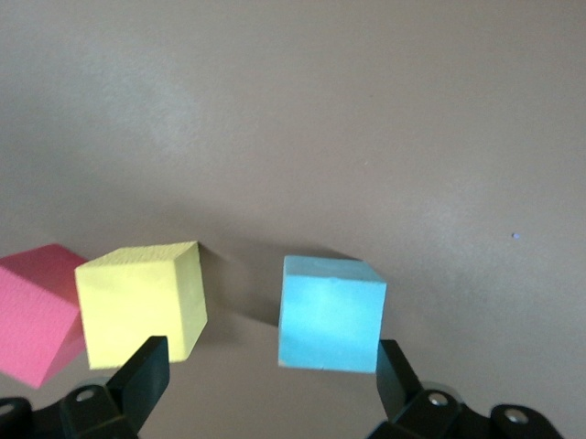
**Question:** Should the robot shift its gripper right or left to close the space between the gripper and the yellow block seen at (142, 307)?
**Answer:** Left.

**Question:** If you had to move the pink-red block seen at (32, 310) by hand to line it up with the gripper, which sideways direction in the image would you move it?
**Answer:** Right.

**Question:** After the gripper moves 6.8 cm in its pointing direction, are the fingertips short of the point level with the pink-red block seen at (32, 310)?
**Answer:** No.

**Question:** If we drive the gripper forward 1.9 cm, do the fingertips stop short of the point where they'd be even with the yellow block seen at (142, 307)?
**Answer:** Yes.

